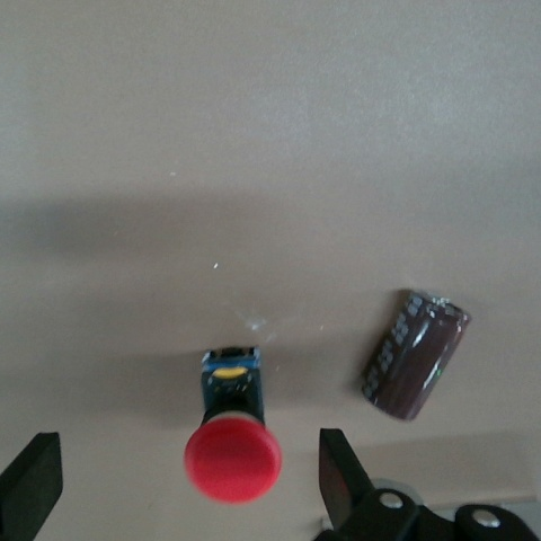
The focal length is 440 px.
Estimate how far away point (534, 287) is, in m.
0.223
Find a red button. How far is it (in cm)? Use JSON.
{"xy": [233, 460], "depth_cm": 17.0}
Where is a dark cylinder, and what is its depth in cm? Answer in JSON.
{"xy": [416, 355], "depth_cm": 21.0}
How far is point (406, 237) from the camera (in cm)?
21.8
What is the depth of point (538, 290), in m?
0.223
